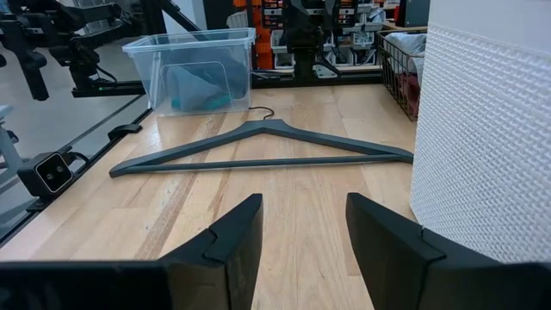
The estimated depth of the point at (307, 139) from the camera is 0.467 metres.
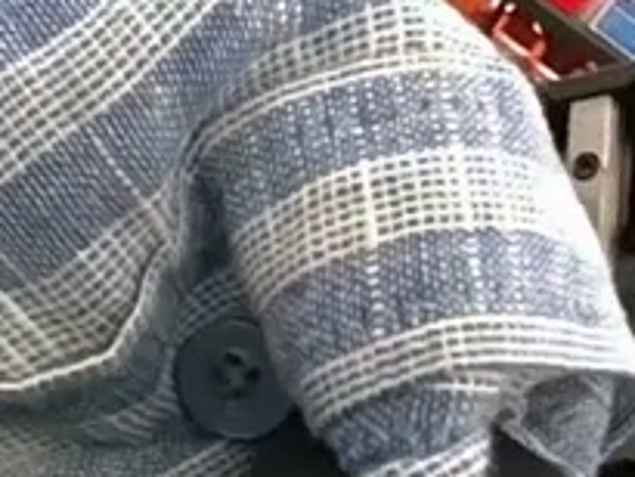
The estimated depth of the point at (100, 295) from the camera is 0.098 metres.
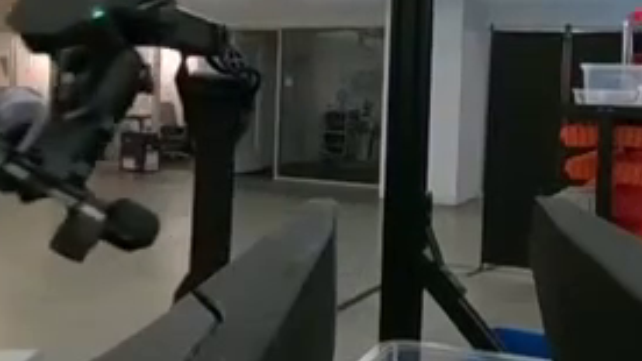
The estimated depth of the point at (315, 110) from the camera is 5.696 metres.
